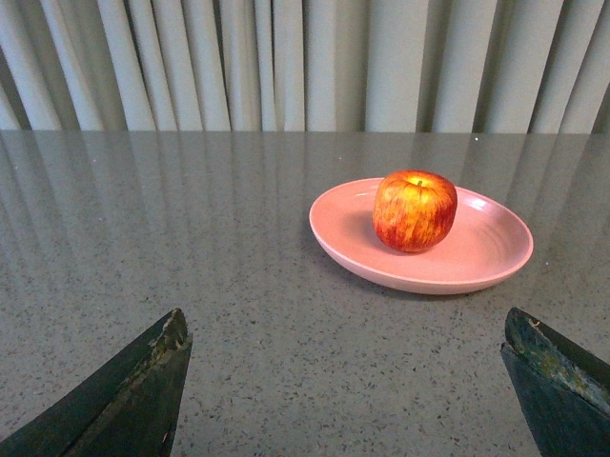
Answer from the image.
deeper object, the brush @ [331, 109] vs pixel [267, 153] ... not visible
